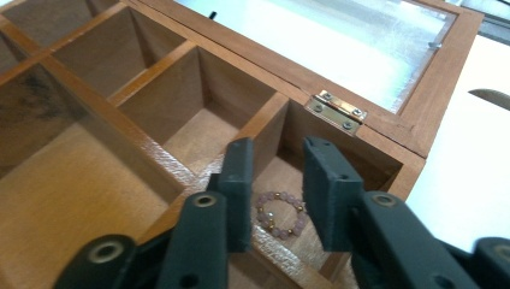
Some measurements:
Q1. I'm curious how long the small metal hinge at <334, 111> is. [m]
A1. Around 0.026 m long.

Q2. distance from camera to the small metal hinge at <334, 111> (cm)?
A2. Looks like 12.3 cm.

